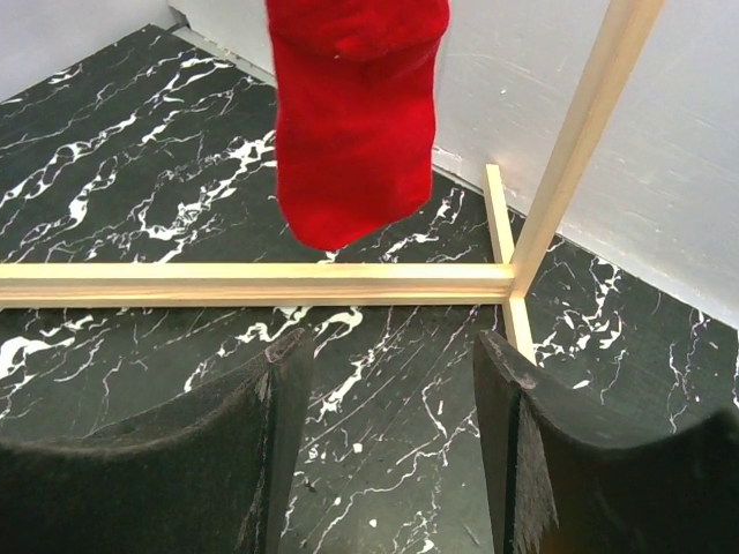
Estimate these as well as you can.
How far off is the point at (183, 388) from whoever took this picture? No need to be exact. Around 37cm.
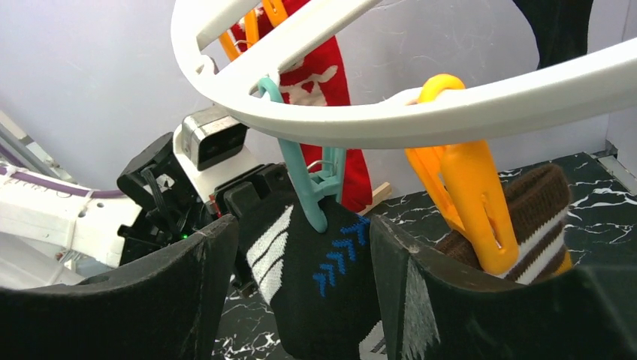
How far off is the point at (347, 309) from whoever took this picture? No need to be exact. Around 17cm.
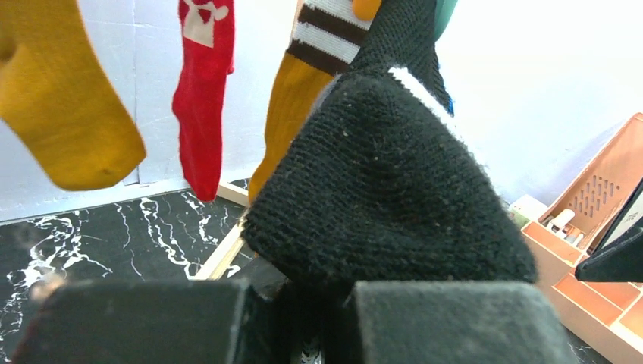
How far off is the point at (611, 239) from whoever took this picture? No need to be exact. Around 49cm.
